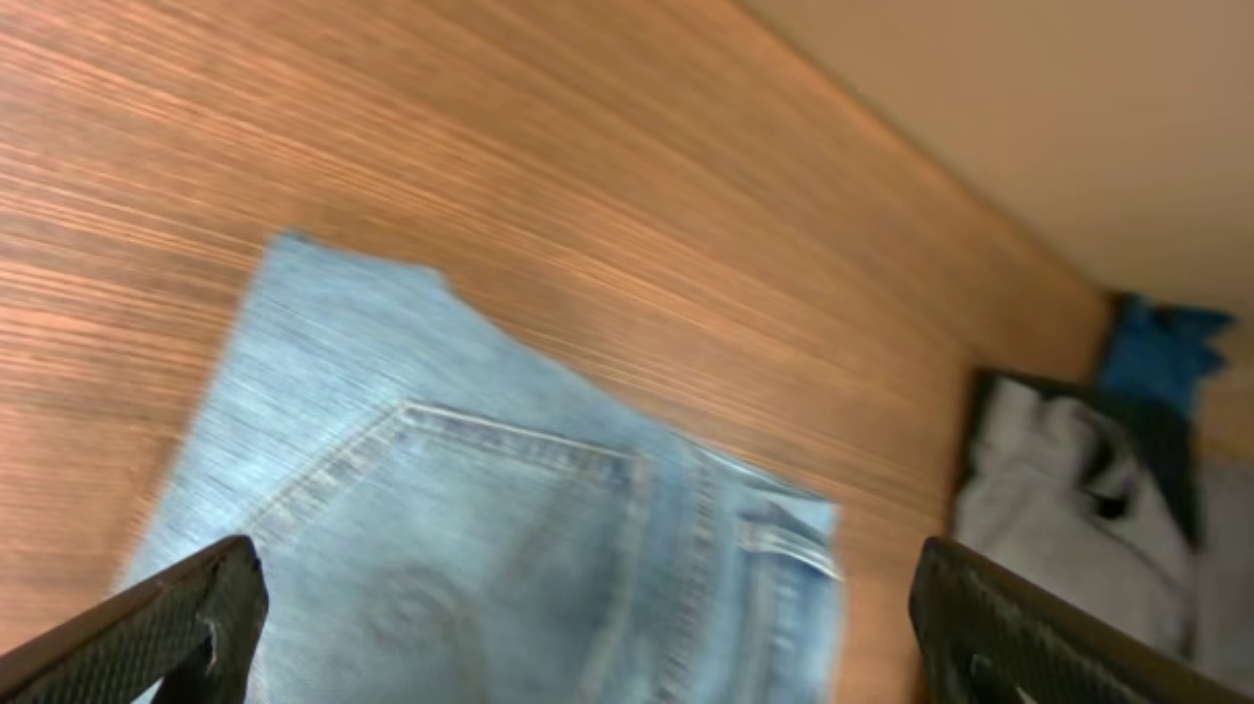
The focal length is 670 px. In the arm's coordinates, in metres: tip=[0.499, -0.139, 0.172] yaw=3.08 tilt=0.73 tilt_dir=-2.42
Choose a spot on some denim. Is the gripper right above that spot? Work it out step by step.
Denim: pixel (525, 552)
Spot straight below the gripper: (327, 437)
Gap right in the image ≈ 0.083 m
Gap up in the image ≈ -0.054 m
Image right, in the arm's axes = (cos(yaw), sin(yaw)) = (cos(3.08), sin(3.08)) = (-0.998, 0.062)
Image up, in the arm's axes = (-sin(yaw), cos(yaw)) = (-0.062, -0.998)
Move = gap right · image right + gap up · image up = 0.083 · (-0.998, 0.062) + (-0.054) · (-0.062, -0.998) = (-0.079, 0.059) m
Goal = tip + move = (0.499, -0.139) + (-0.079, 0.059) = (0.420, -0.080) m
Distance to move = √((-0.079)² + 0.059²) = 0.099 m
Lined up (within 0.02 m)? 0.099 ≥ 0.02, so no
